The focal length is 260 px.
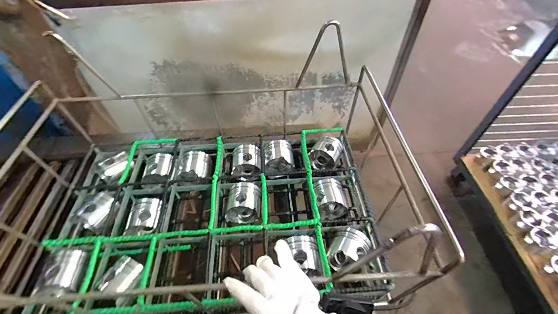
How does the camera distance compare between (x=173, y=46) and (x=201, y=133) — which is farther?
(x=173, y=46)

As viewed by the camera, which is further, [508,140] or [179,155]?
[508,140]

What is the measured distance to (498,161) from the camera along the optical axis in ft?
4.574

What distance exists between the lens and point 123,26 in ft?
3.636

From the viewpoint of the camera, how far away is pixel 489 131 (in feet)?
4.635

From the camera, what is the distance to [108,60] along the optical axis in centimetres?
118.0

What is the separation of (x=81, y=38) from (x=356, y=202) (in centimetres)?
127.2

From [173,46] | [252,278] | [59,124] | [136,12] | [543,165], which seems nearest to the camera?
[252,278]

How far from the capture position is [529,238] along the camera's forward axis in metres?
1.128

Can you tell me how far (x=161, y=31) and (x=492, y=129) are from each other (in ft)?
5.657

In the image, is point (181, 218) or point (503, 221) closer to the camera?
point (181, 218)

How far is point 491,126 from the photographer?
4.578 feet

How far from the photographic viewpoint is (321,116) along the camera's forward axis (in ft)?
5.070

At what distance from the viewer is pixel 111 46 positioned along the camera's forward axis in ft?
3.769

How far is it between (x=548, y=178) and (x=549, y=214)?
0.235 m

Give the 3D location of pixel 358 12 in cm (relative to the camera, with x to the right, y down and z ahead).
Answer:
(39.4, -71.5, 128.9)

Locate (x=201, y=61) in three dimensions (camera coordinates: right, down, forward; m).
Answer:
(-0.373, -0.456, 1.248)

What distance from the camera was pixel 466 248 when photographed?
1.334 m

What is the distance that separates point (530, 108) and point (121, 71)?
6.469 feet

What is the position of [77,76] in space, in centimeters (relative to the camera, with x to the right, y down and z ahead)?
(-74.3, -29.6, 96.3)

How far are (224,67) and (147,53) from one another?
0.350 m

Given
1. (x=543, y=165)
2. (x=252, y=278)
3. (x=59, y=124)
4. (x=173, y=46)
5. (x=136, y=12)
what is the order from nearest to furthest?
1. (x=252, y=278)
2. (x=59, y=124)
3. (x=136, y=12)
4. (x=173, y=46)
5. (x=543, y=165)

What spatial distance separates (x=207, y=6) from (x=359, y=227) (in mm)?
1029
